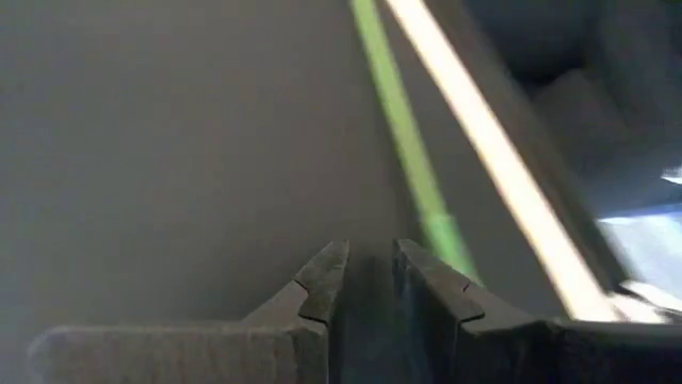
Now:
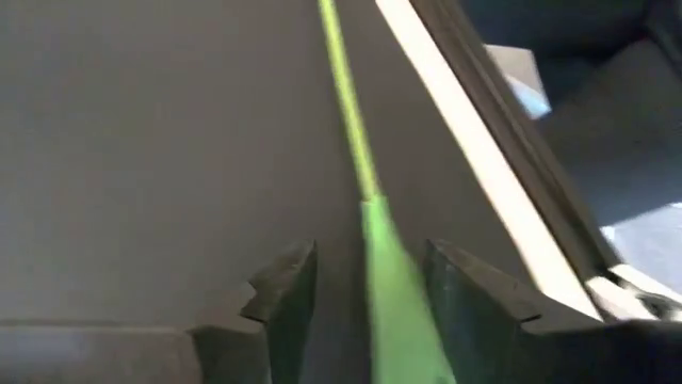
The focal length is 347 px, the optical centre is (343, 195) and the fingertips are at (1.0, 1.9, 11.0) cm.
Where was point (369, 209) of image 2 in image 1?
[438, 228]
